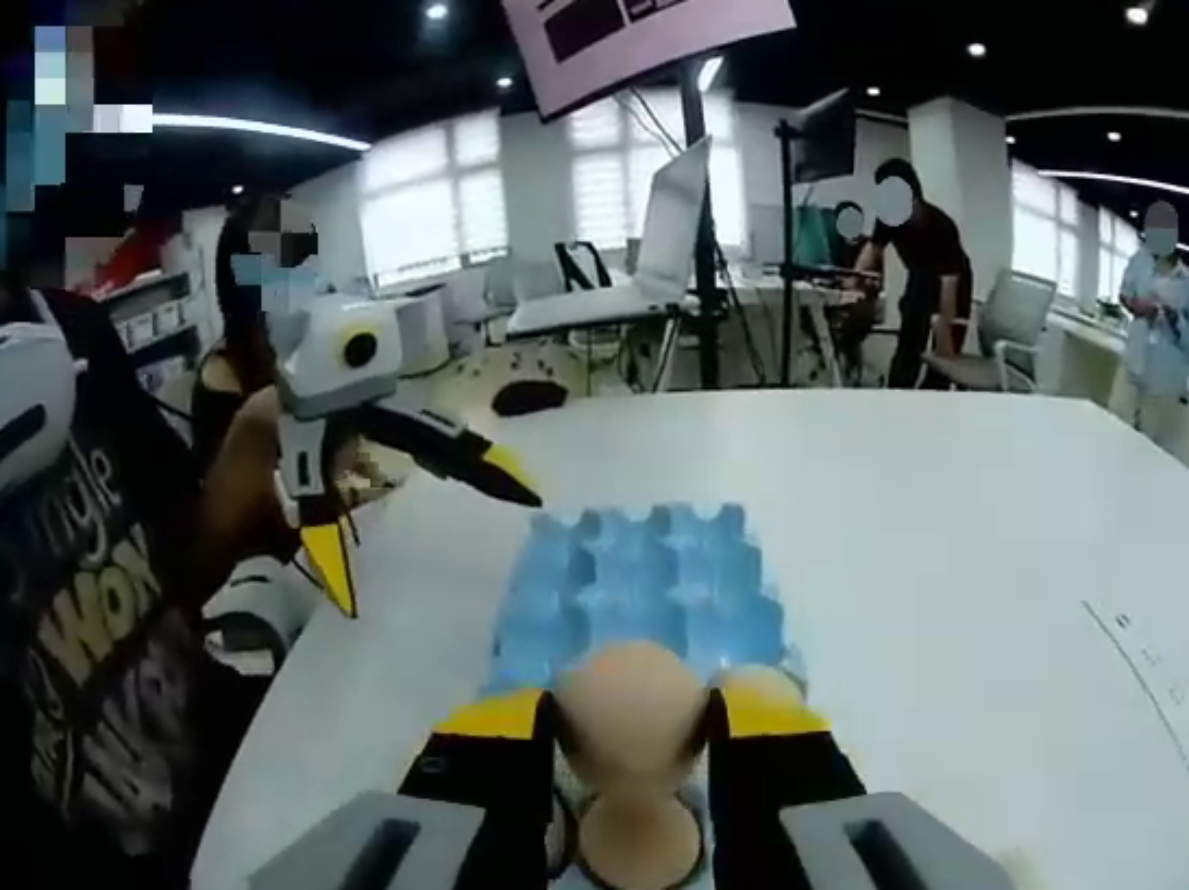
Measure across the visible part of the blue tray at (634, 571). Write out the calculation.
Real size: about 14.7 cm
Edges: (501, 601), (773, 587)
Apparent size = sqrt((773 - 501)^2 + (601 - 587)^2) = 272 px
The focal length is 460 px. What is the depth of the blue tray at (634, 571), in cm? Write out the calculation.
Depth = focal length * real size / apparent size = 460 * 14.7 / 272 = 24.9 cm
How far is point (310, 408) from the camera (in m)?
0.216
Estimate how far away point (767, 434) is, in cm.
48.0
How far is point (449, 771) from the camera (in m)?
0.064
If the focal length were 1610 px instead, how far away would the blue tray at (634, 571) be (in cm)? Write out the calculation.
Depth = focal length * real size / apparent size = 1610 * 14.7 / 272 = 87.0 cm
